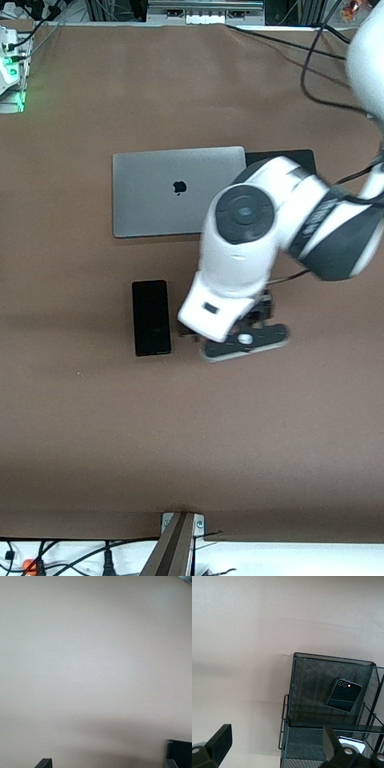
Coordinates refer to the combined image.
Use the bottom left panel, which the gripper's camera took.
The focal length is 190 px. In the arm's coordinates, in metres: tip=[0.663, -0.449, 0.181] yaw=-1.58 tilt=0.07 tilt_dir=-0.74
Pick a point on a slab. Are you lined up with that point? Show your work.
Slab: at (184, 765)
Going straight down, the gripper lands at: (110, 722)
Offset right in the picture ≈ 0.136 m
Offset up in the picture ≈ -0.083 m
Picture right, in the arm's axes = (cos(yaw), sin(yaw)) = (cos(-1.58), sin(-1.58)) = (-0.009, -1.000)
Picture up, in the arm's axes = (-sin(yaw), cos(yaw)) = (1.000, -0.009)
Move = offset right × picture right + offset up × picture up = 0.136 × (-0.009, -1.000) + (-0.083) × (1.000, -0.009) = (-0.084, -0.135) m
Target = tip + move = (0.663, -0.449) + (-0.084, -0.135) = (0.579, -0.584) m
Distance to move = √((-0.084)² + (-0.135)²) = 0.159 m
Lined up (within 0.02 m)? 0.159 ≥ 0.02, so no
